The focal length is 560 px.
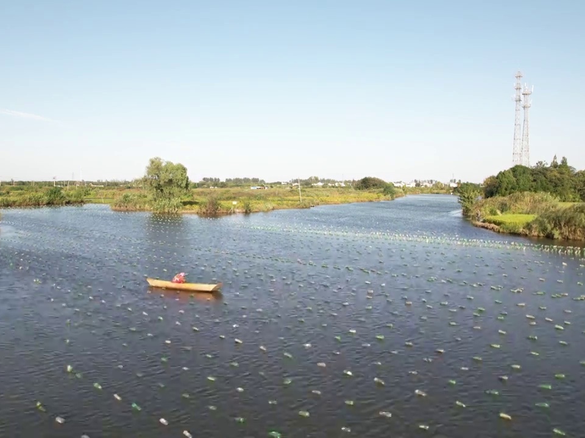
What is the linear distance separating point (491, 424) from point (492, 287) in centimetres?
1868

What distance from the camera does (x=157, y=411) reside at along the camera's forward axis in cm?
1619

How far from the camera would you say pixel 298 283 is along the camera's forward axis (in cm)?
3359

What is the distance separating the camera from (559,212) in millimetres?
58100

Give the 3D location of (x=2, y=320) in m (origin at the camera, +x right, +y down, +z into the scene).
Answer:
(-13.12, 4.59, 25.26)

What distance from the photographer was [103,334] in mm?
23257

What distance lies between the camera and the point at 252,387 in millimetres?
17808

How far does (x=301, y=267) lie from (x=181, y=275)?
403 inches

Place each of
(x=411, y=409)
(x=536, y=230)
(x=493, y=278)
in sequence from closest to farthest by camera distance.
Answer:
(x=411, y=409) < (x=493, y=278) < (x=536, y=230)

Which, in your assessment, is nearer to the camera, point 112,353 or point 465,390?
point 465,390

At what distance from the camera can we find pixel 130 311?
26913 mm

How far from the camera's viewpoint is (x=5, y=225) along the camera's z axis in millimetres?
68563

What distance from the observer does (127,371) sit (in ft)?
63.2

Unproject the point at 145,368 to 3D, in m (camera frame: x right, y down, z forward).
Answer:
(-5.12, 5.24, 19.50)

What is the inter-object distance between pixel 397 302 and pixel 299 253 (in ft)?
56.5

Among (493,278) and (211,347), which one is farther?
(493,278)

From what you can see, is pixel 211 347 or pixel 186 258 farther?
pixel 186 258

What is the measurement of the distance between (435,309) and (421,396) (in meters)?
10.9

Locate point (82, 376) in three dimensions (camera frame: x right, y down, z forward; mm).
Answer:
(-7088, 5323, 18844)

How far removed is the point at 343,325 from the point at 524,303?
1089cm

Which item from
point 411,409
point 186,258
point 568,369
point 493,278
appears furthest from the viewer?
point 186,258

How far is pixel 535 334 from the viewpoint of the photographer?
23.8 m

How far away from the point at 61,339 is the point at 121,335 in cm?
231
